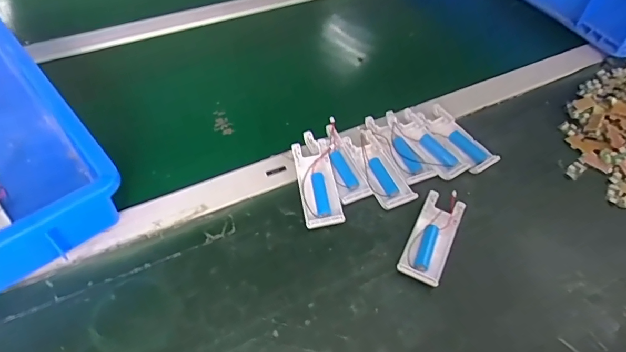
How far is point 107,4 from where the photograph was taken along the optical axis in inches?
45.97

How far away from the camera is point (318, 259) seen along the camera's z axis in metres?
0.41

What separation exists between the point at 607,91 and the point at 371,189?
1.308 ft

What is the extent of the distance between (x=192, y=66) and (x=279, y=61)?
233 millimetres

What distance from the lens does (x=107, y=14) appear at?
1.19 m

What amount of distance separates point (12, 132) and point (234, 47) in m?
0.71

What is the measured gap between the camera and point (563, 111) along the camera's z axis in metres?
0.57

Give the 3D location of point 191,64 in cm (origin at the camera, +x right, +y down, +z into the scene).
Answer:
(-32.5, -29.9, 112.8)

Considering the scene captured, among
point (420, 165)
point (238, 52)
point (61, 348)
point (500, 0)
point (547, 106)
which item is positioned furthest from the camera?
point (238, 52)

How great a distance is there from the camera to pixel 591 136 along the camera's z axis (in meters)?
0.53

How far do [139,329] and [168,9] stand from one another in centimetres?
98.6

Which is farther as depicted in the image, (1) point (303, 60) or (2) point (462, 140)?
(1) point (303, 60)

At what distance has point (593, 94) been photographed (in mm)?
582

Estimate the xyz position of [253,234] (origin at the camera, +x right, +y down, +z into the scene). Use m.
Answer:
(-0.060, 0.059, 0.426)

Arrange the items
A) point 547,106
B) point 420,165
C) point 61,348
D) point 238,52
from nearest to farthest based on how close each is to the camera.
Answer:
1. point 61,348
2. point 420,165
3. point 547,106
4. point 238,52

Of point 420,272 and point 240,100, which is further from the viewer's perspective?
point 240,100

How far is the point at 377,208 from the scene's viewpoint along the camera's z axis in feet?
1.48

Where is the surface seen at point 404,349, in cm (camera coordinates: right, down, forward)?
(7.9, 15.0, 36.2)

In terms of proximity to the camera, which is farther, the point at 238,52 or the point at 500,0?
the point at 238,52

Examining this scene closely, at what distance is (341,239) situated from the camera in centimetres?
42.7

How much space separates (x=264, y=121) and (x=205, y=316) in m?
0.89

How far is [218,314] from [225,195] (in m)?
0.13

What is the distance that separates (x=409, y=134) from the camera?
0.53m
